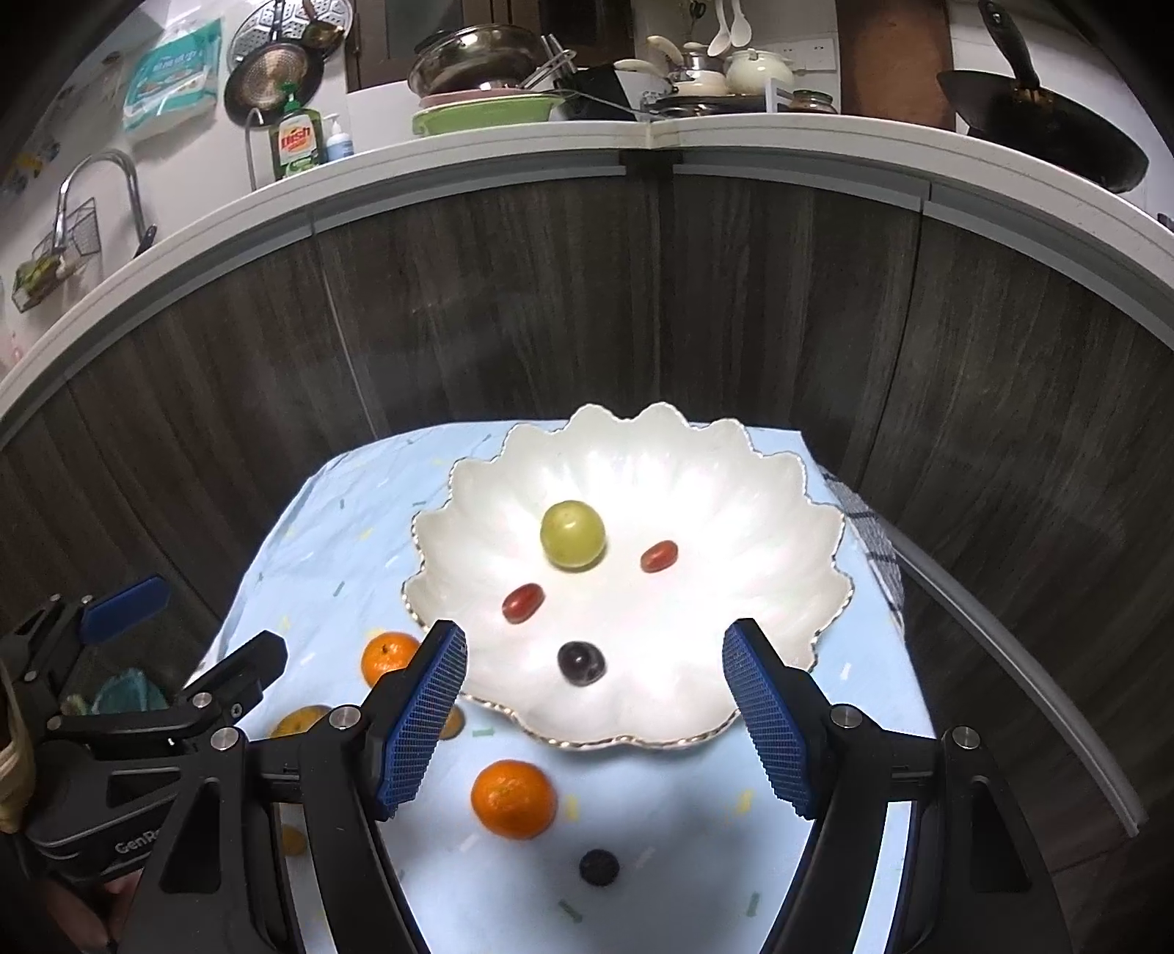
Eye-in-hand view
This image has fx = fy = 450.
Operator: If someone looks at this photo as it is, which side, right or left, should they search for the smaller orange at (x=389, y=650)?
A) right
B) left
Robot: B) left
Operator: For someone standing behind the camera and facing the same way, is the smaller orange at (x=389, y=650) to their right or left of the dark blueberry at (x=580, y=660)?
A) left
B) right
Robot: A) left
